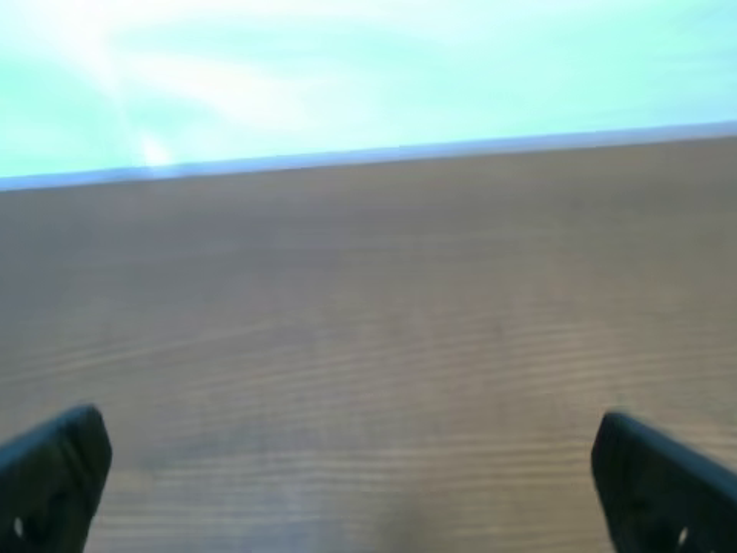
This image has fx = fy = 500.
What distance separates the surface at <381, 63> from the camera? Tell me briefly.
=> From the lens, the surface at <381, 63> is about 57.1cm away.
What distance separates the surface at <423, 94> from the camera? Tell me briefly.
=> From the lens, the surface at <423, 94> is about 60.4cm away.
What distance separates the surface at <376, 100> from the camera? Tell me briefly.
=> From the lens, the surface at <376, 100> is about 60.5cm away.
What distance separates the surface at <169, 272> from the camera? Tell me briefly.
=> From the lens, the surface at <169, 272> is about 52.2cm away.
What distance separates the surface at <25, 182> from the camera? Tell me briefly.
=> From the lens, the surface at <25, 182> is about 62.9cm away.
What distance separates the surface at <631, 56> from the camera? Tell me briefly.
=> From the lens, the surface at <631, 56> is about 59.5cm away.
